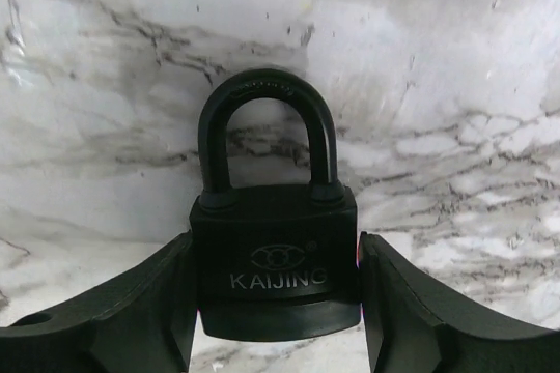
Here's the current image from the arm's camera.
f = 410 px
What's the minimum gripper opening that fits around the black padlock near x=274, y=246? Use a full sentence.
Answer: The width of the black padlock near x=274, y=246 is 2.0 inches.
what is distance of the black padlock near x=274, y=246 to the camera
Use a full sentence.
Answer: The black padlock near x=274, y=246 has a depth from the camera of 4.8 inches.
